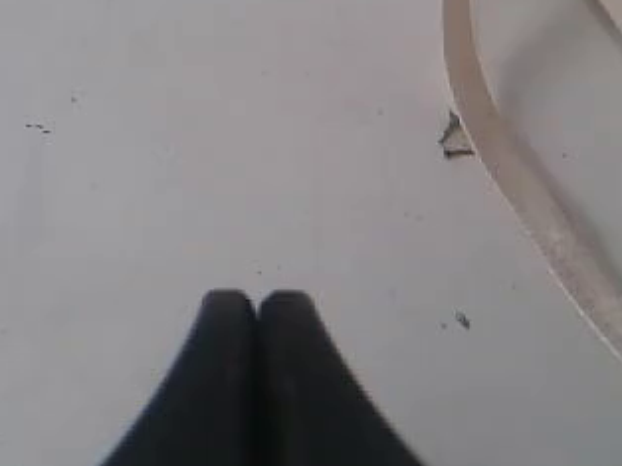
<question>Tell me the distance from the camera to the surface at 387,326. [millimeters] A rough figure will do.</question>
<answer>Approximately 256 mm</answer>
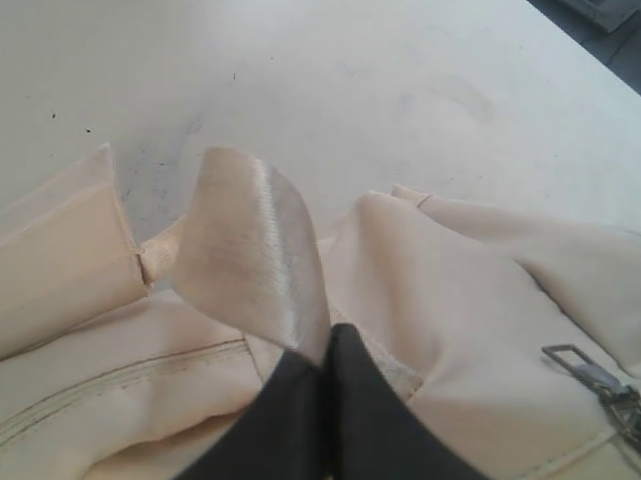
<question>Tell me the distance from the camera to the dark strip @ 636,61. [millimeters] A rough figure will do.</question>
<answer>Approximately 1615 mm</answer>
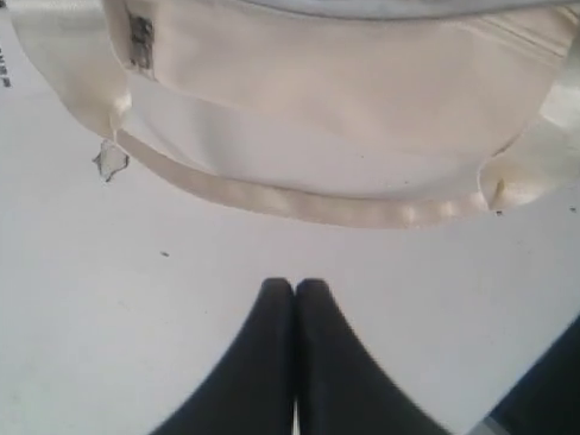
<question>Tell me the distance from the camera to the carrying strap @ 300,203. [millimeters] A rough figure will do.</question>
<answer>Approximately 365 mm</answer>
